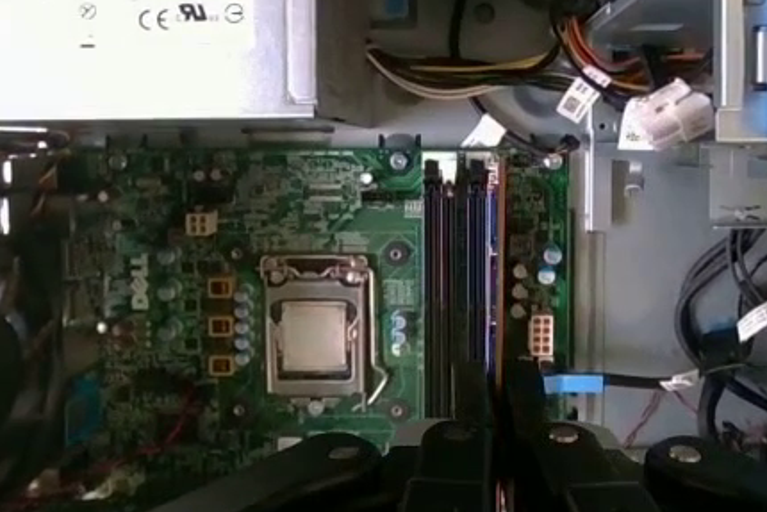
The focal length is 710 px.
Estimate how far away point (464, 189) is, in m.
0.323
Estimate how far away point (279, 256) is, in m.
0.332
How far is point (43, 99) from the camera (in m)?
0.187
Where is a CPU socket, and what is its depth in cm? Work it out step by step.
Position in the image: (318, 295)
Edges: (317, 255), (317, 396)
Size in pixels = 396 - 255 = 141 px
Real size ≈ 6.6 cm
Depth = focal length · real size / size in pixels = 710 · 6.6 / 141 = 33.2 cm
